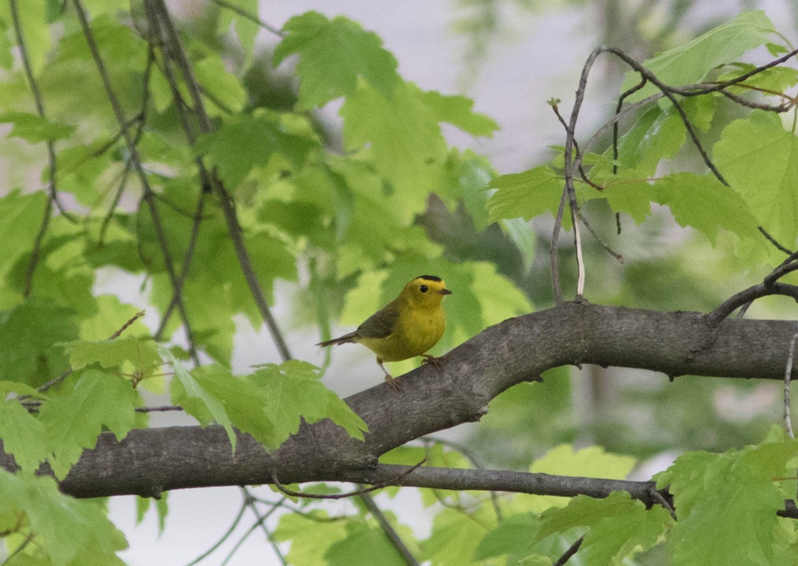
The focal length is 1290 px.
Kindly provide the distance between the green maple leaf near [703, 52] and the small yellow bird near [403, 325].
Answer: approximately 346 mm
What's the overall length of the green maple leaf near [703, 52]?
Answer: approximately 113 mm
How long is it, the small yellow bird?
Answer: approximately 119 mm
